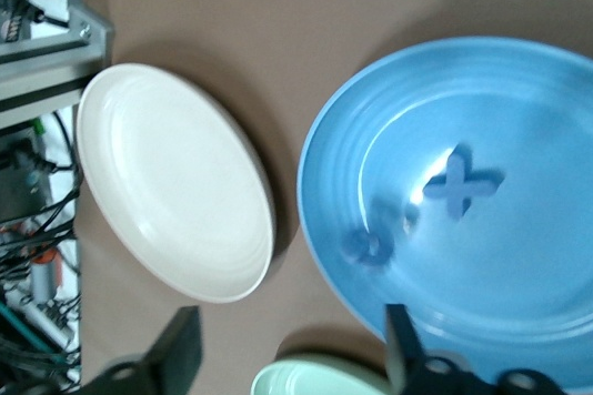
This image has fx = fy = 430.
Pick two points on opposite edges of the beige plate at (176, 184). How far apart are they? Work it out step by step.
Physical span ≈ 19.2 cm
Opposite edges: (108, 68), (247, 294)
Span in the image = √((247 - 108)² + (294 - 68)²) = 265 px
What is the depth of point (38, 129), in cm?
42.0
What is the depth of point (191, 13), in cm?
27.6
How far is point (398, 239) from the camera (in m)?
0.258
